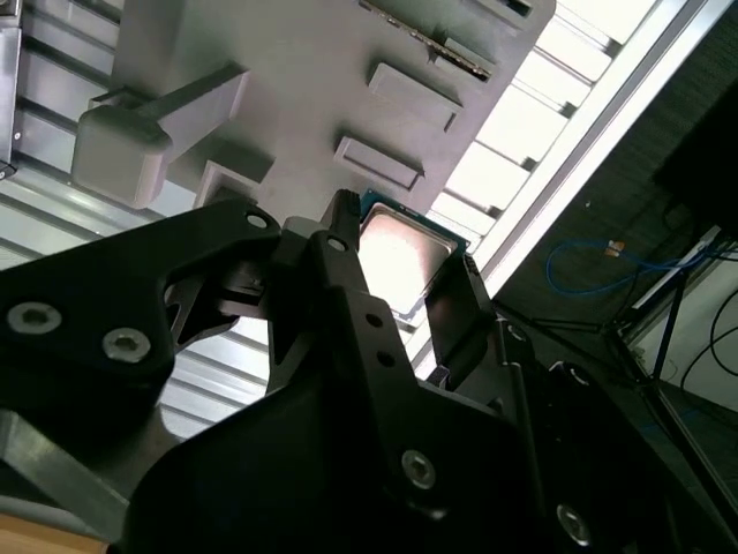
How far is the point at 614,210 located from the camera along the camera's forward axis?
48.15 inches

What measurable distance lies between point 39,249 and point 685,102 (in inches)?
50.95

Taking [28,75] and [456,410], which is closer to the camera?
[456,410]

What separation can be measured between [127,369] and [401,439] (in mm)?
39

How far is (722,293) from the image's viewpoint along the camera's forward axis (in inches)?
46.09

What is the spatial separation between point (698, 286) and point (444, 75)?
120.7 cm

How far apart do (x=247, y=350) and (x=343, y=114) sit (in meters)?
0.221

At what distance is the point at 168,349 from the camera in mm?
68

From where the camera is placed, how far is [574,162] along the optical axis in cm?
30.1

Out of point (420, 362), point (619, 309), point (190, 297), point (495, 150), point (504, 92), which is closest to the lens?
point (190, 297)

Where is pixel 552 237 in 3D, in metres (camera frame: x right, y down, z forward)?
(0.517, -0.104, 1.271)

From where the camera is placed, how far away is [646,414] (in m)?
1.582

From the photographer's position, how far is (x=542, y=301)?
4.503ft

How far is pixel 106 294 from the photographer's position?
0.234 feet

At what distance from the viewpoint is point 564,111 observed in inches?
11.21

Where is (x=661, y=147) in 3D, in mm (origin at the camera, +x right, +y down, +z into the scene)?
(731, -317, 1125)

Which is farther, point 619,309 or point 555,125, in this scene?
point 619,309
